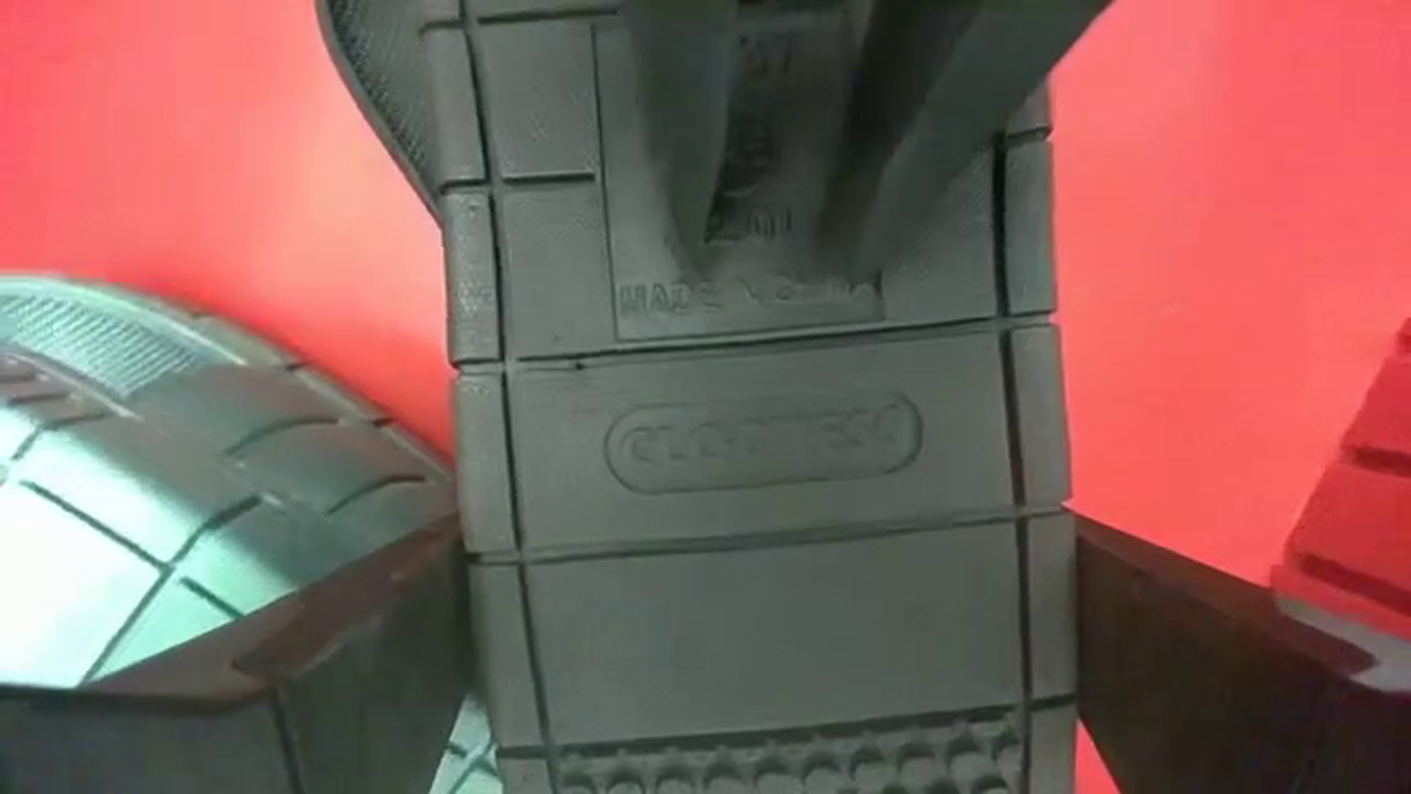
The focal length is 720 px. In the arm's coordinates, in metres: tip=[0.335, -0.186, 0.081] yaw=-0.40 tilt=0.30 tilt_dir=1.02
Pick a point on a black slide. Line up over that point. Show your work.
Black slide: pixel (759, 550)
Where the gripper would land: (768, 522)
Offset right in the image ≈ -0.004 m
Offset up in the image ≈ 0.003 m
Image right, in the arm's axes = (cos(yaw), sin(yaw)) = (cos(-0.40), sin(-0.40)) = (0.921, -0.389)
Image up, in the arm's axes = (-sin(yaw), cos(yaw)) = (0.389, 0.921)
Move = offset right × image right + offset up × image up = -0.004 × (0.921, -0.389) + 0.003 × (0.389, 0.921) = (-0.003, 0.004) m
New position = tip + move = (0.335, -0.186) + (-0.003, 0.004) = (0.332, -0.182) m
Distance to move = √((-0.003)² + 0.004²) = 0.005 m
Lined up before moving (within 0.02 m)? 0.005 < 0.02, so yes
